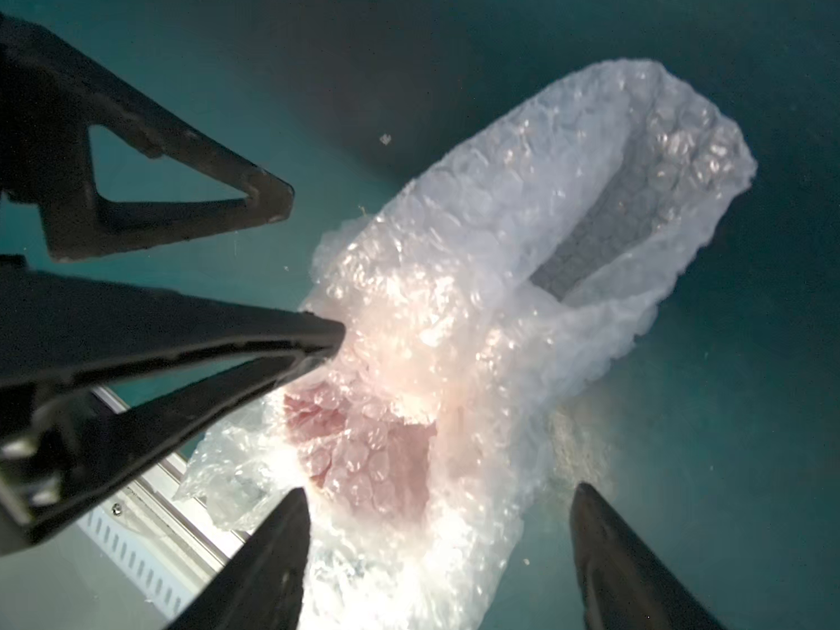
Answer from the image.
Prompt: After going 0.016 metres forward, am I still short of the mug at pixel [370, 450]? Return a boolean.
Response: True

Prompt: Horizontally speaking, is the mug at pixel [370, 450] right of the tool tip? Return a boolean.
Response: False

